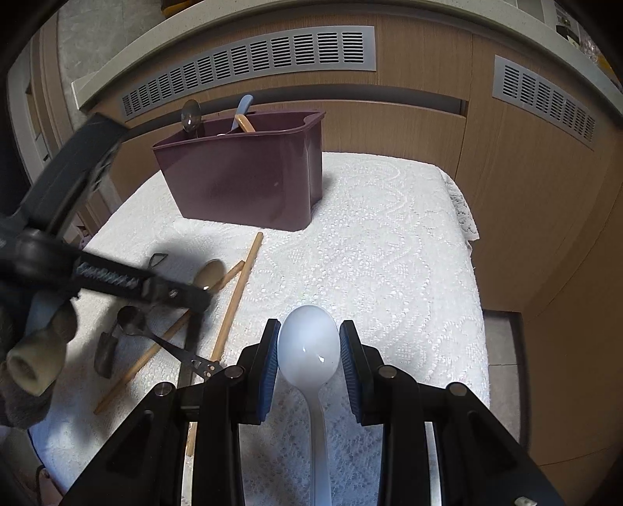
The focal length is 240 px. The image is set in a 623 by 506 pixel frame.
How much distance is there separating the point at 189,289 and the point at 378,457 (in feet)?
0.529

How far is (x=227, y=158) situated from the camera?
18.9 centimetres

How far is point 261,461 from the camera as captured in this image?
0.103 metres

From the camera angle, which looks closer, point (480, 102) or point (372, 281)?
point (372, 281)

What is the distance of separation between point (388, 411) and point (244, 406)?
4.7 centimetres

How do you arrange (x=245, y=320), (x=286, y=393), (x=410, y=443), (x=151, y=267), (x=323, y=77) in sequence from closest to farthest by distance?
(x=410, y=443) → (x=286, y=393) → (x=245, y=320) → (x=151, y=267) → (x=323, y=77)

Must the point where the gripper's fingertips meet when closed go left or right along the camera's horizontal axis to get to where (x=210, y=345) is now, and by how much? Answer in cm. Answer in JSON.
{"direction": "left", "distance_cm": 7.5}

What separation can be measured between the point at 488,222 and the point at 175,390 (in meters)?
0.529

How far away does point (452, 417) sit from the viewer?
0.175ft

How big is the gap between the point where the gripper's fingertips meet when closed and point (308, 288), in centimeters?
6.2

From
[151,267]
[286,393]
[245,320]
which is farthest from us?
[151,267]

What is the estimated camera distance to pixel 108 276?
0.241 ft

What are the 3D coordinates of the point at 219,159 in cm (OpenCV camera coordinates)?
(-8.2, -9.5, 19.1)

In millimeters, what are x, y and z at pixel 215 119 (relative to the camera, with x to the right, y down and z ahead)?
(-114, -176, 236)

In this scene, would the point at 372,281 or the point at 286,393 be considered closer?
the point at 286,393

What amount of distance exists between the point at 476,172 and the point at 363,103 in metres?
0.226

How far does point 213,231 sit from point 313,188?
117mm

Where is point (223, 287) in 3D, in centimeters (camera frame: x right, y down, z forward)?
(-7.4, 2.0, 19.5)

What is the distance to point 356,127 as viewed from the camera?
0.336 meters

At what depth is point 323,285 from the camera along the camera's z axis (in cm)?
18.9

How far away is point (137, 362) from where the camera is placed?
0.476 feet

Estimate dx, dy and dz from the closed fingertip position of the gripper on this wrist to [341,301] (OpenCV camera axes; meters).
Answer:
(0.022, -0.008, 0.048)

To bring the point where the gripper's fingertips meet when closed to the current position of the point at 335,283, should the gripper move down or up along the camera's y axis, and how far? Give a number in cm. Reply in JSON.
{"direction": "up", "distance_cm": 2.1}

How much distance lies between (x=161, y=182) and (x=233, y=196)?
267mm

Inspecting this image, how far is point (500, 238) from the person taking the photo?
1.288 feet

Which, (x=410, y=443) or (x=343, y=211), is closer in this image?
(x=410, y=443)

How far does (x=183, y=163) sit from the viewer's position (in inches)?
8.07
